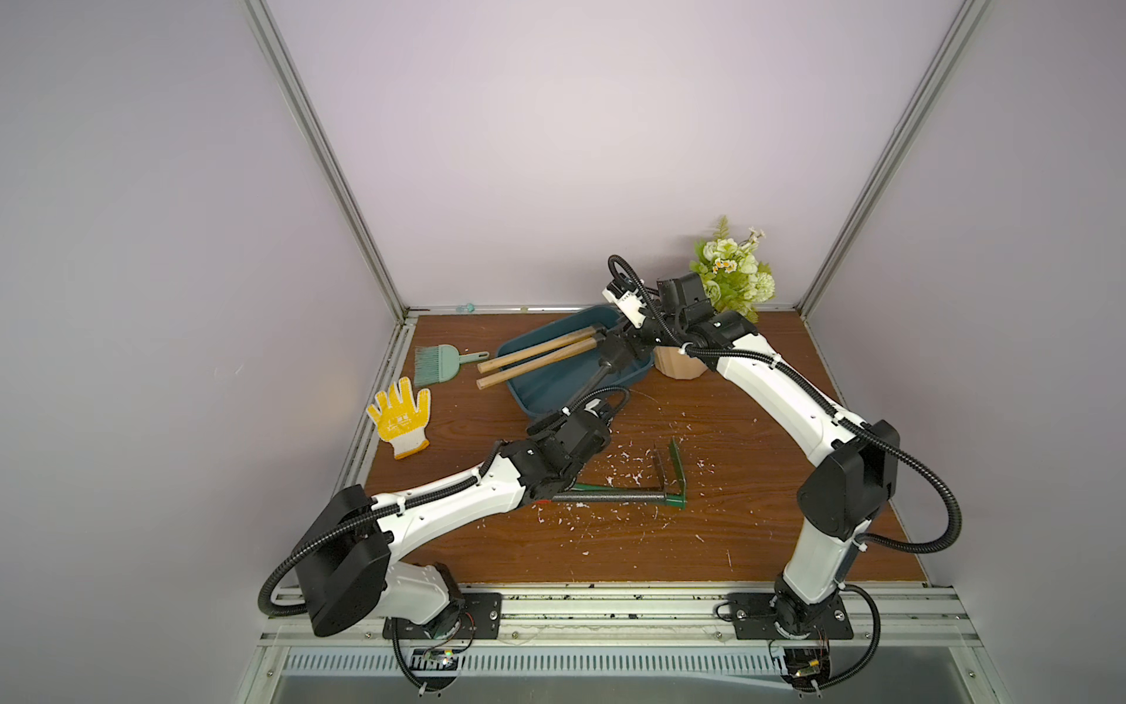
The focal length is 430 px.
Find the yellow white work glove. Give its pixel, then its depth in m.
(402, 423), 1.001 m
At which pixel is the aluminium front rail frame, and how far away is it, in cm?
(535, 618), 76.5 cm
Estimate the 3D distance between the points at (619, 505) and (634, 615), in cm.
19.3
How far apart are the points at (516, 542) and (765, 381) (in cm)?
57.4
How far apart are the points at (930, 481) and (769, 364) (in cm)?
19.8
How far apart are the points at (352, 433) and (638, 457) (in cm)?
69.4
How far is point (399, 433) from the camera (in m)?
0.99
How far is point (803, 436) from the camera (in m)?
0.51
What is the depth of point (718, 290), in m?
0.88
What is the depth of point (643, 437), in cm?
97.6
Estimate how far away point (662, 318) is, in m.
0.71
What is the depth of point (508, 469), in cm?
56.1
